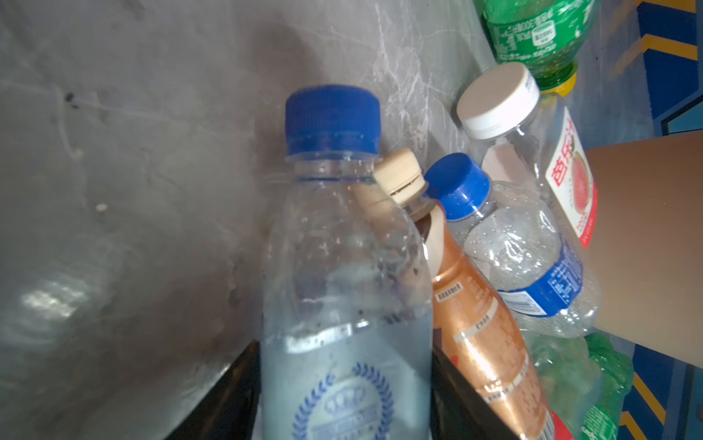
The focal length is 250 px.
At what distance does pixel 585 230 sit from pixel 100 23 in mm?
285

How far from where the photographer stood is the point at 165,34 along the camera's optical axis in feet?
0.282

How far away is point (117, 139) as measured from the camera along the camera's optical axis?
8.1cm

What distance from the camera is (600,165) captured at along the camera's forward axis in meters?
0.245

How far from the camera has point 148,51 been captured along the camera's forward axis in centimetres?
8.4

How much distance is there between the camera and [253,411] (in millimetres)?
72

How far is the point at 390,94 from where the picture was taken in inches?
5.47

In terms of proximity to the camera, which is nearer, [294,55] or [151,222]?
[151,222]

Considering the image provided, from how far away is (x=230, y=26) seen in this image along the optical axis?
0.315 feet

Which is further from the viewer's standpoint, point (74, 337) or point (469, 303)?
point (469, 303)

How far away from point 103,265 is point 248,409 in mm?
65

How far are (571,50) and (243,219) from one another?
9.07 inches

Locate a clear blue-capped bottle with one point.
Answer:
(334, 235)

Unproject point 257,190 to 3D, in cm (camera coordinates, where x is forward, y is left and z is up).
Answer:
(10.5, 3.6, 1.0)

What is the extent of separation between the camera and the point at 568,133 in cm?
15.5

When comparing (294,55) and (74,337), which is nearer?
(74,337)

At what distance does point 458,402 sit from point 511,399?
0.065 meters

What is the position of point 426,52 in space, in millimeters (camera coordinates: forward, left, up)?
(152, -52, 94)
